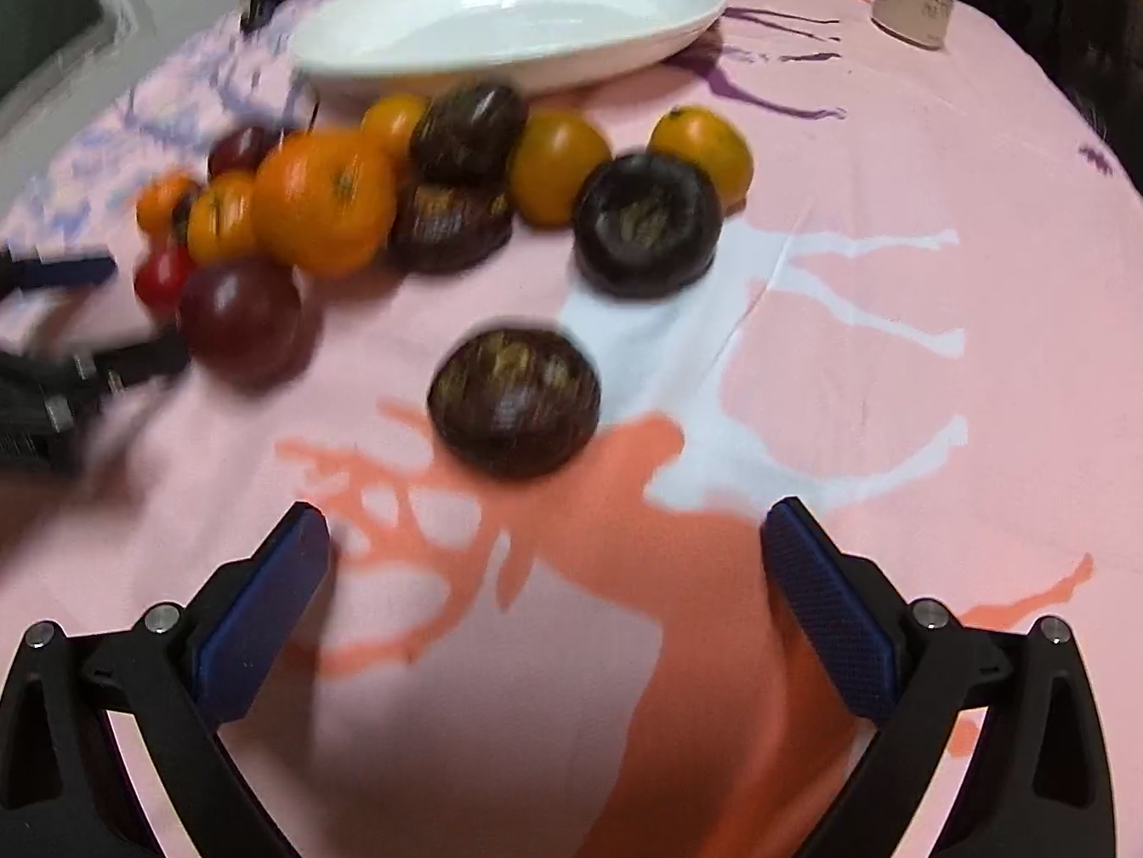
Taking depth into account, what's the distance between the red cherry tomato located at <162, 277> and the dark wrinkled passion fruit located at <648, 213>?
17.3 cm
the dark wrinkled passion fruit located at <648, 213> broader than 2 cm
yes
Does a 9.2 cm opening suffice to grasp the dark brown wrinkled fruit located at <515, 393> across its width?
yes
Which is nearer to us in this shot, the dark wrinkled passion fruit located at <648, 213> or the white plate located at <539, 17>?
the dark wrinkled passion fruit
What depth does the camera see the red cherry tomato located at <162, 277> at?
15.4 cm
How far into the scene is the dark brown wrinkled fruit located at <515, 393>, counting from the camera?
11.6 cm
